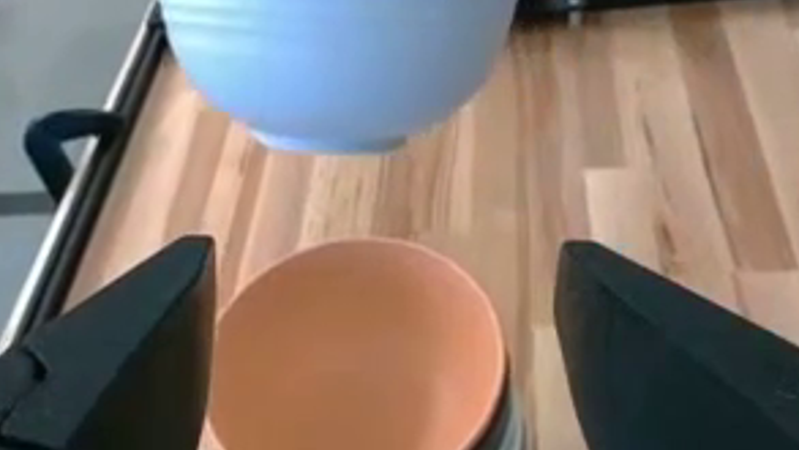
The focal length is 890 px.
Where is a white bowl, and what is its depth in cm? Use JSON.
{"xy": [336, 50], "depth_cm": 28.7}
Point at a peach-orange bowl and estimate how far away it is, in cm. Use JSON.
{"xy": [355, 394], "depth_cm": 43.6}
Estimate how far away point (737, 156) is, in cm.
66.6
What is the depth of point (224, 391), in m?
0.413
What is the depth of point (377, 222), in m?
0.696
